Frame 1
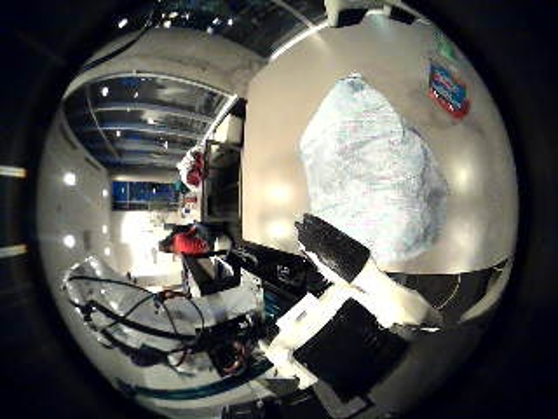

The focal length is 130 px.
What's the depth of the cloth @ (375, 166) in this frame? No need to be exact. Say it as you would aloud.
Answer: twenty-one centimetres
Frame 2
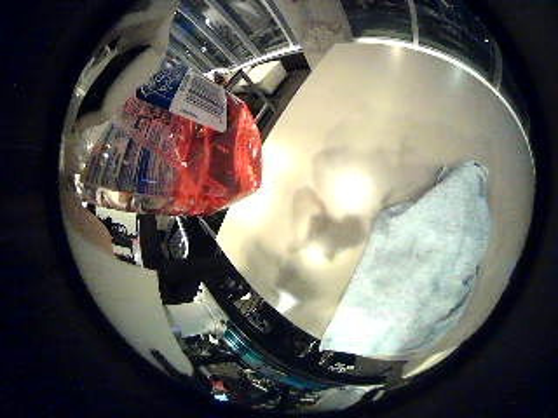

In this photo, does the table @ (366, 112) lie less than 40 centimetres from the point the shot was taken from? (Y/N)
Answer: Y
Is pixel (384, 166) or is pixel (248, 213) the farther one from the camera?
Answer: pixel (248, 213)
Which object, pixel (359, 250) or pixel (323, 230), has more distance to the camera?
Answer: pixel (323, 230)
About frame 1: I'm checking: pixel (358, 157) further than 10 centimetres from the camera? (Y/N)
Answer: Y
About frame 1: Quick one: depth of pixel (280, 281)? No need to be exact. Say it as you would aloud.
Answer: thirty-nine centimetres
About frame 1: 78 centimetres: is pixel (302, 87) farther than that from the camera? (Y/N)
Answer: N
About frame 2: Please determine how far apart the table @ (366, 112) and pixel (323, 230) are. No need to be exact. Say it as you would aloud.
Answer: twenty-nine centimetres
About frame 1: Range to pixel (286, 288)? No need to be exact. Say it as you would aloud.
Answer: thirty-four centimetres
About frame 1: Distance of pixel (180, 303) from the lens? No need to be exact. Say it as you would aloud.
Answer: twenty-six centimetres
